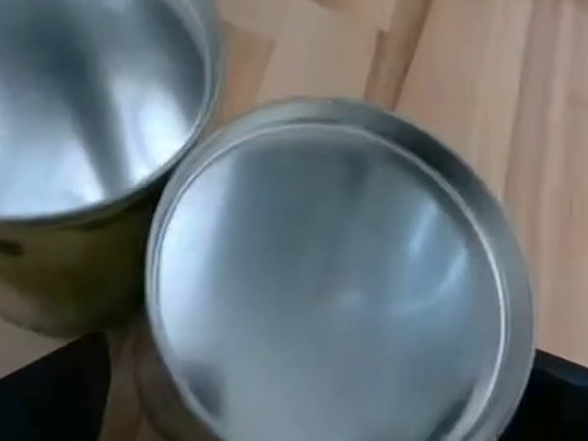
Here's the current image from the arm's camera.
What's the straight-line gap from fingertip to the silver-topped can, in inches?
0.9 inches

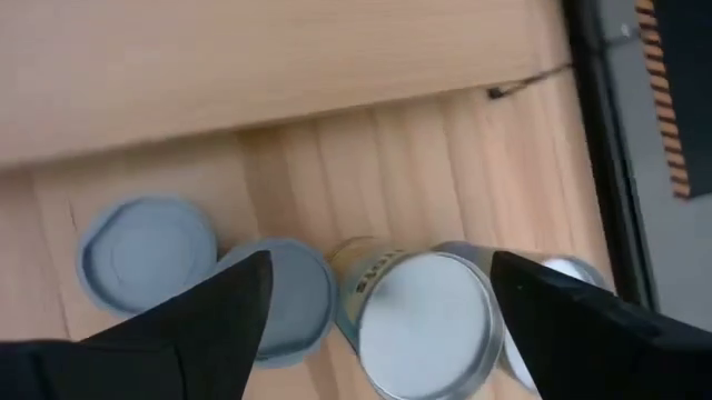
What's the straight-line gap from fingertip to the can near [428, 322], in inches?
2.9 inches

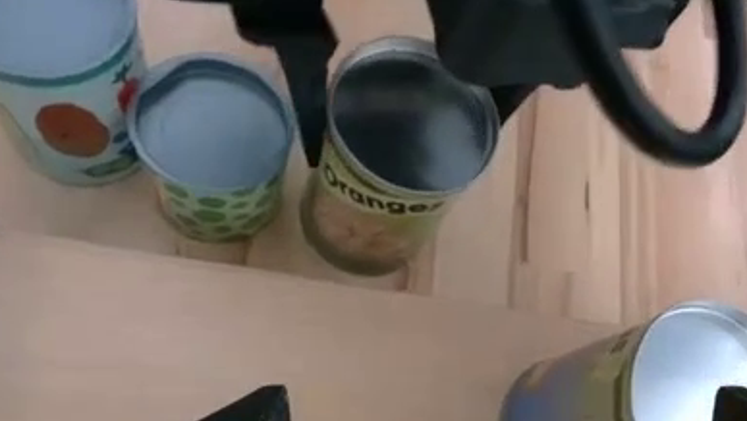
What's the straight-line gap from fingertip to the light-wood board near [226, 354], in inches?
6.6 inches

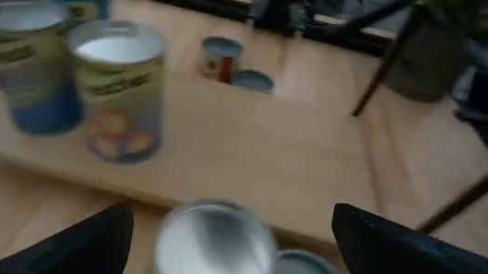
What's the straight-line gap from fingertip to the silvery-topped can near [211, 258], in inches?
2.7 inches

